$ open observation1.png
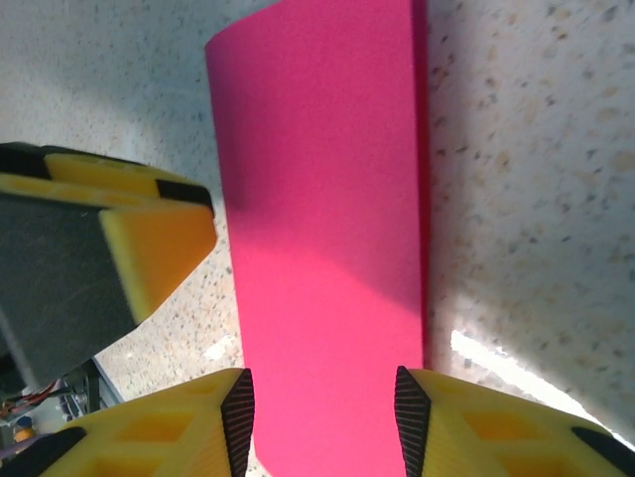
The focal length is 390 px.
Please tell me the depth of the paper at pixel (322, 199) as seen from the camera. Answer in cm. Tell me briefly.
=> 12.7 cm from the camera.
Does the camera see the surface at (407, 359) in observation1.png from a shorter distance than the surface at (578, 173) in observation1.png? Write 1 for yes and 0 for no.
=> 0
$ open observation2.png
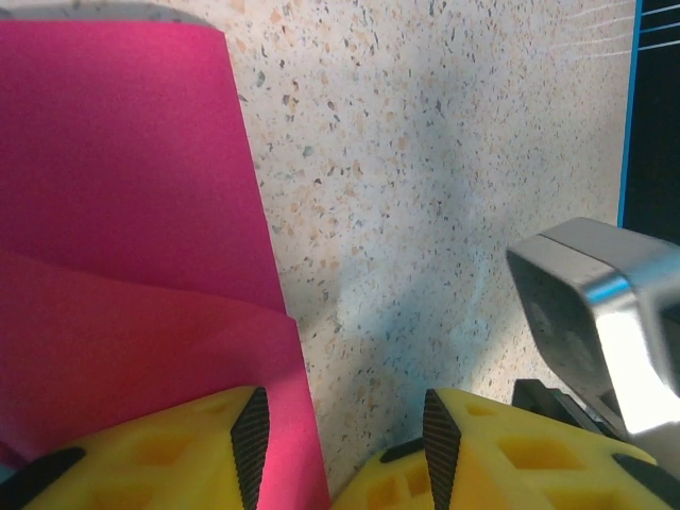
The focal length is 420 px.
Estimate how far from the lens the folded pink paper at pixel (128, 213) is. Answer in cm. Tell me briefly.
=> It's about 7.2 cm away.
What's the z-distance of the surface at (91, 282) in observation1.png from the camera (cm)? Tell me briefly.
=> Its depth is about 10.5 cm.
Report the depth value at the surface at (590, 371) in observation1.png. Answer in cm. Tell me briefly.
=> Estimated at 9.0 cm.
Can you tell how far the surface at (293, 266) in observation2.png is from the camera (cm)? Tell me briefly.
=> 10.5 cm or so.
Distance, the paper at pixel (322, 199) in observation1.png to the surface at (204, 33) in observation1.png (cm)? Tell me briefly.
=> Somewhere around 10.5 cm.
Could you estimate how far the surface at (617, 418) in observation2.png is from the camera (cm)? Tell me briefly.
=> About 9.8 cm from the camera.
